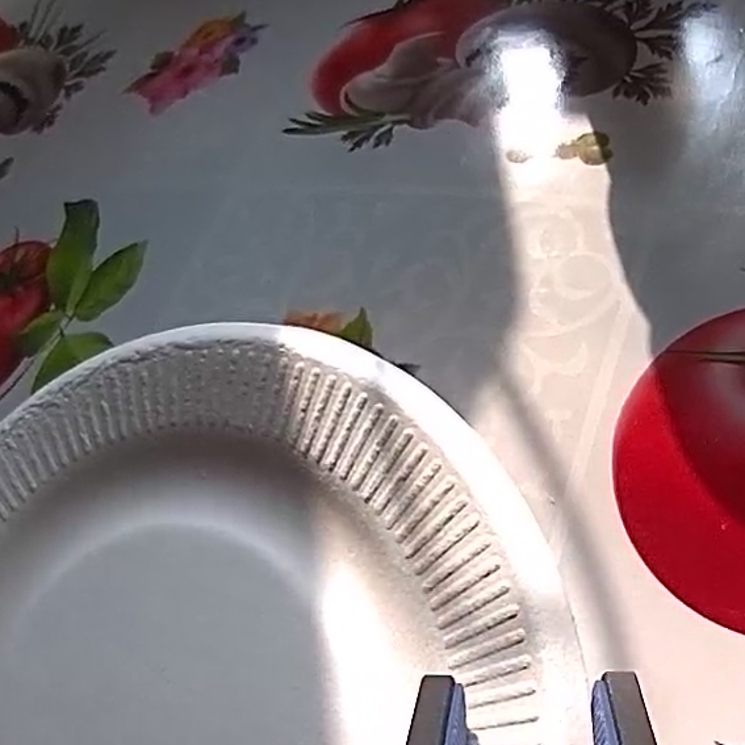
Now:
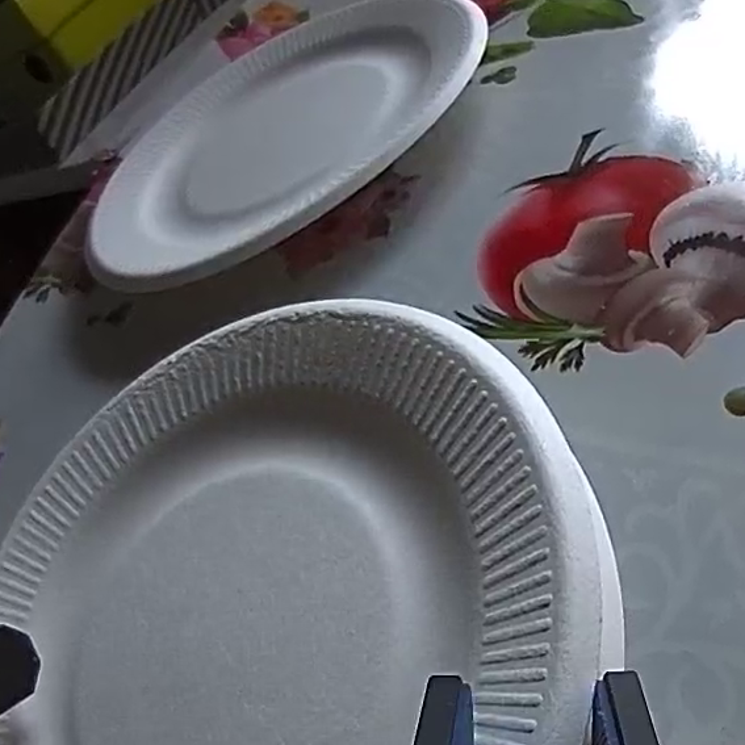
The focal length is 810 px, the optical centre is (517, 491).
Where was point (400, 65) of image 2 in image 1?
out of view
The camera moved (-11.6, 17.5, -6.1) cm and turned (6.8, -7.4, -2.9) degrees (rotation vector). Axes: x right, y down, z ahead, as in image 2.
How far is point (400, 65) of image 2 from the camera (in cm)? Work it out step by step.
In image 1: out of view, so can't triangulate
Estimated depth ≈ 28.0 cm
